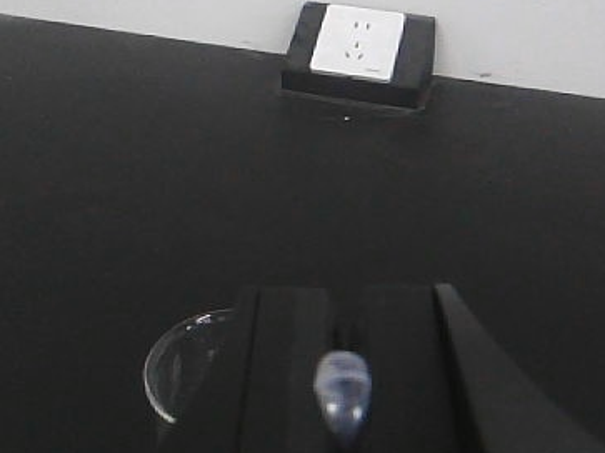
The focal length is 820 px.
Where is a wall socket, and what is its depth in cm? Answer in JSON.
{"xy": [357, 42], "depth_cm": 84.1}
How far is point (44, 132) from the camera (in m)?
0.754
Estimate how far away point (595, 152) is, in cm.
75.6
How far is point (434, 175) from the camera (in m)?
0.714
